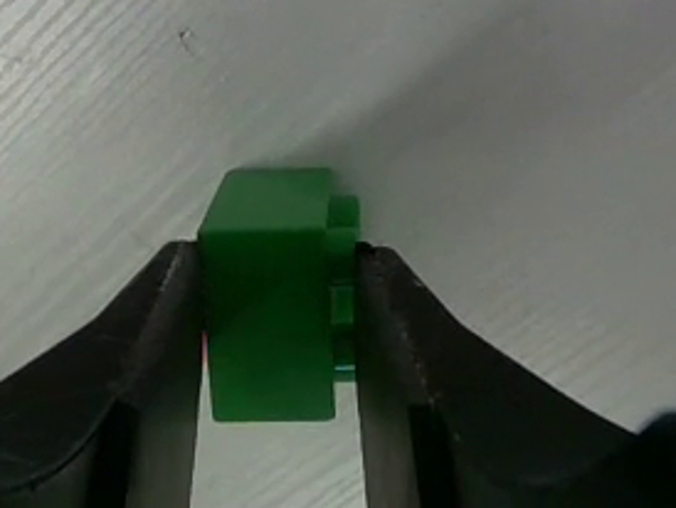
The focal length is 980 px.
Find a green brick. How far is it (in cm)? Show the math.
Location: (272, 346)
Edges: (280, 168), (280, 420)
Size in the image = 420 − 168 = 252 px
True size ≈ 4.1 cm
Depth = focal length × true size ÷ size in the image = 980 × 4.1 ÷ 252 = 15.9 cm
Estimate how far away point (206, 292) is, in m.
0.14
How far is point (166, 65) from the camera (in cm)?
16.8
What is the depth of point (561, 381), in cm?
17.4
